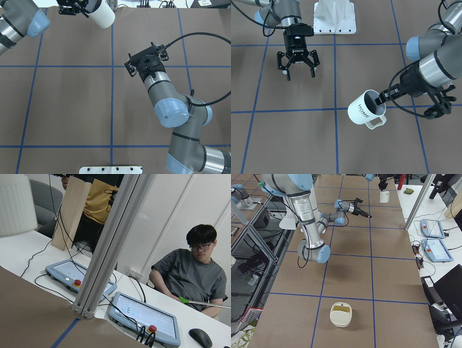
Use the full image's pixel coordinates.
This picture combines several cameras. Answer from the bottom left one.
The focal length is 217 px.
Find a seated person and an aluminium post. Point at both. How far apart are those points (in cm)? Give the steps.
Seated person: pixel (194, 277), depth ≈ 163.7 cm
Aluminium post: pixel (105, 253), depth ≈ 53.9 cm
Gap in the image plane ≈ 71.8 cm
Depth gap = 163.7 − 53.9 = 109.8 cm
Distance = √(gap in the image plane² + depth gap²) = √(71.8² + 109.8²) = 131.2 cm
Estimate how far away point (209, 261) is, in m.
1.672
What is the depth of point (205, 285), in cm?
164.4
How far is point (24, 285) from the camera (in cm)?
65.8
